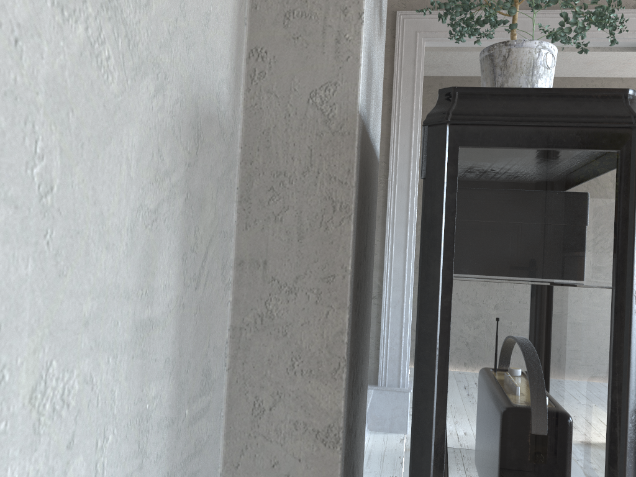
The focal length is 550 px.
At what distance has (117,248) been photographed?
0.56 meters

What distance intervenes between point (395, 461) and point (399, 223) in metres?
1.56

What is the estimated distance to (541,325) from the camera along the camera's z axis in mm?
773

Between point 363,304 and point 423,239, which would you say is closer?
point 423,239

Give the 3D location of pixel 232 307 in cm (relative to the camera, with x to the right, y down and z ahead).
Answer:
(-18, 11, 90)

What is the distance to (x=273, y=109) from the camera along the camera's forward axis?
2.97 ft

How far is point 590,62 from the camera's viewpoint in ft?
18.4

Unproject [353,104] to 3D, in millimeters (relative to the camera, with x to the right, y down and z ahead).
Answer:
(18, -217, 888)

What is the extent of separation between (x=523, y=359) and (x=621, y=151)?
0.32 meters

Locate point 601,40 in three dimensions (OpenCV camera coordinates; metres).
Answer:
(1.78, -1.35, 3.77)

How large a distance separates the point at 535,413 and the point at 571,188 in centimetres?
32

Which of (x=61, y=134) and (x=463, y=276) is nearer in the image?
(x=61, y=134)

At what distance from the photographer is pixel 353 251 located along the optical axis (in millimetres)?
893

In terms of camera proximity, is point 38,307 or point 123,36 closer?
point 38,307

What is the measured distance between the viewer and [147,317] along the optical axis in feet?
2.06

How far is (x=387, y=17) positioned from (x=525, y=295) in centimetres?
361

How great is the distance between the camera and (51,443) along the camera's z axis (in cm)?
47

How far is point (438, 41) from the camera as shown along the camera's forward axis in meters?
3.91

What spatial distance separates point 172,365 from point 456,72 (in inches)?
235

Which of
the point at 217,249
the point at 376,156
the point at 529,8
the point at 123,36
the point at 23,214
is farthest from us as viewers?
the point at 529,8

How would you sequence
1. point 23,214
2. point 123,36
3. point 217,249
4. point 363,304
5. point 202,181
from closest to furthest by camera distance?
point 23,214 < point 123,36 < point 202,181 < point 217,249 < point 363,304

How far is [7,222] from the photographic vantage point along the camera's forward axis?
41 centimetres

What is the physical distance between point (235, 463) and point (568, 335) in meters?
0.55
